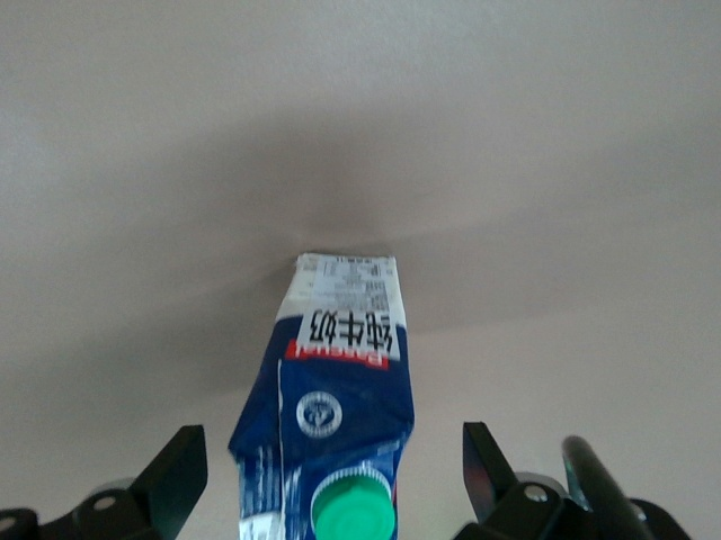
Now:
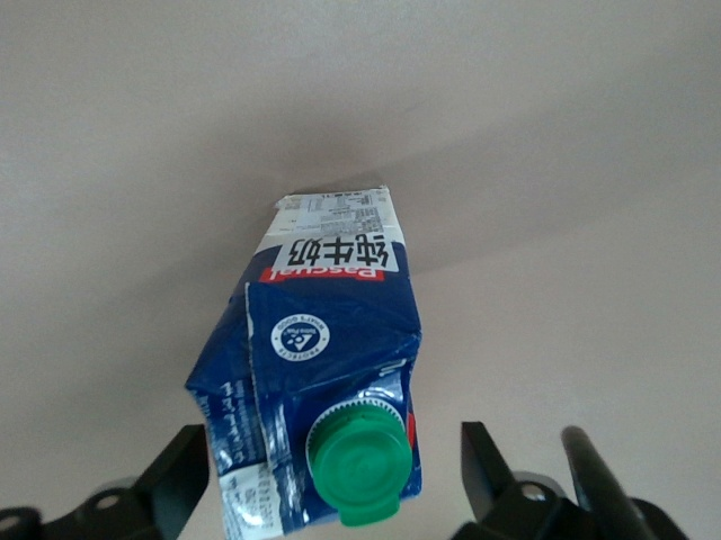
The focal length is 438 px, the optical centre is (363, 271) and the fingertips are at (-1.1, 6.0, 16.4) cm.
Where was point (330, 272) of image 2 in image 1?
[345, 356]
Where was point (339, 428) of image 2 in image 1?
[340, 494]
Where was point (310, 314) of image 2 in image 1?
[327, 392]
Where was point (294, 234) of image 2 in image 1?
[312, 301]
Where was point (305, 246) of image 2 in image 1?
[323, 321]
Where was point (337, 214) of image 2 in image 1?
[349, 283]
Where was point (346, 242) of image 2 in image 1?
[358, 321]
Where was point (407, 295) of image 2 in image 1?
[405, 383]
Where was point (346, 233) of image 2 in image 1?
[357, 308]
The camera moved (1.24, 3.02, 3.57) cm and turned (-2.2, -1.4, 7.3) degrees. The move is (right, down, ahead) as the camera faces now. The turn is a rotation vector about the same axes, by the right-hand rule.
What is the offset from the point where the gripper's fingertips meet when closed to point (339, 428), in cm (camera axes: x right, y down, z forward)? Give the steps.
In image 1: (340, 494)
Lens distortion: small
With the camera's turn undone = (340, 494) rotated by (2.2, 1.4, -7.3) degrees = (378, 474)
Parallax in y = 474 − 428 = 46 px
Pixels from centre = 474 − 271 = 203 px
Depth = (focal length × move down − pixels from centre × move ahead) / parallax = (438 × 3.02 − 203 × 3.57) / 46 = (1322.76 − 724.71) / 46 = 598.05 / 46 = 13.0 cm
Right of the camera = (x − centre x) × depth / focal length = (339 − 363) × 13.0 / 438 = -0.7 cm
Down from the camera = (y − centre y) × depth / focal length = (428 − 271) × 13.0 / 438 = 4.7 cm
From the fingertips = (right, down, depth) − fingertips = (-0.7, 4.7, 13.0) − (-1.1, 6.0, 16.4) = (0.4, -1.3, -3.4) cm
Would the fingertips close on that exact spot? maybe
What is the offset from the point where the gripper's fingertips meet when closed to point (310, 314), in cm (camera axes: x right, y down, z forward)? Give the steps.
In image 1: (327, 392)
Lens distortion: small
With the camera's turn undone = (327, 392) rotated by (2.2, 1.4, -7.3) degrees = (352, 377)
Parallax in y = 377 − 314 = 63 px
Pixels from centre = 377 − 271 = 106 px
Depth = (focal length × move down − pixels from centre × move ahead) / parallax = (438 × 3.02 − 106 × 3.57) / 63 = (1322.76 − 378.42) / 63 = 944.34 / 63 = 15.0 cm
Right of the camera = (x − centre x) × depth / focal length = (310 − 363) × 15.0 / 438 = -1.8 cm
Down from the camera = (y − centre y) × depth / focal length = (314 − 271) × 15.0 / 438 = 1.5 cm
From the fingertips = (right, down, depth) − fingertips = (-1.8, 1.5, 15.0) − (-1.1, 6.0, 16.4) = (-0.7, -4.5, -1.4) cm
Would the fingertips close on that exact spot? no
